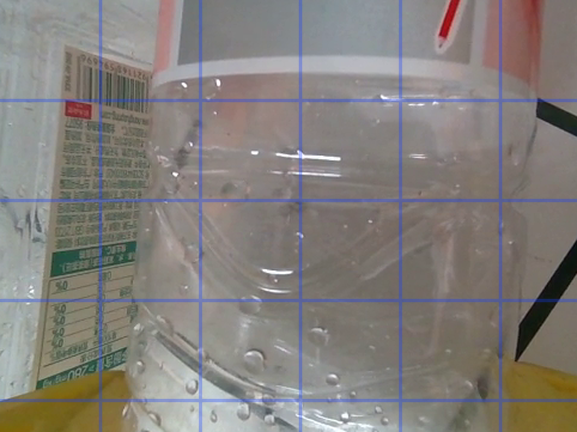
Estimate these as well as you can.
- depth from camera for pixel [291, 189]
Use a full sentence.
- The range from the camera to pixel [291, 189] is 8.2 cm.
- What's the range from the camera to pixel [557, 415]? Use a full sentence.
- The picture puts pixel [557, 415] at a depth of 6.9 cm.
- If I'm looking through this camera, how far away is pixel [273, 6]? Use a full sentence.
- The estimated depth of pixel [273, 6] from the camera is 7.5 cm.
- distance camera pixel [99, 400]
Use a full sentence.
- From the lens, pixel [99, 400] is about 8.1 cm away.
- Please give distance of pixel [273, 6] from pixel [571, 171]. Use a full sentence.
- The vector from pixel [273, 6] to pixel [571, 171] has a length of 7.4 cm.
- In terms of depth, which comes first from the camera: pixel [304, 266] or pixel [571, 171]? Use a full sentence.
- In the depth comparison of pixel [304, 266] and pixel [571, 171], the closer one is pixel [304, 266].
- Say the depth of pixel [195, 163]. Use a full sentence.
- In this image, the depth of pixel [195, 163] is roughly 8.7 cm.
